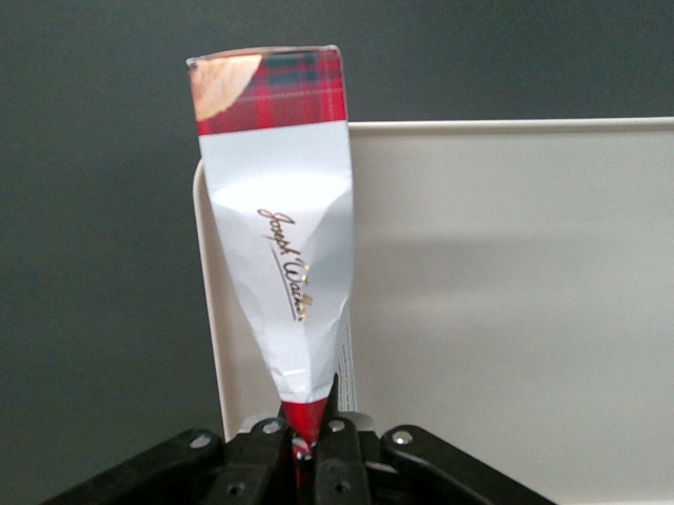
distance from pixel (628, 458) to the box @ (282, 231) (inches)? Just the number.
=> 12.2
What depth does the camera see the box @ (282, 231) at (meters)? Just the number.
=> 0.110
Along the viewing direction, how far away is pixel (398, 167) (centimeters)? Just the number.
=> 22.0
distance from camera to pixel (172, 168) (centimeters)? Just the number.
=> 21.8
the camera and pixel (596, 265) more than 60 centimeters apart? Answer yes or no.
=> no
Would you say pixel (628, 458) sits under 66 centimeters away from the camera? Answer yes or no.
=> yes
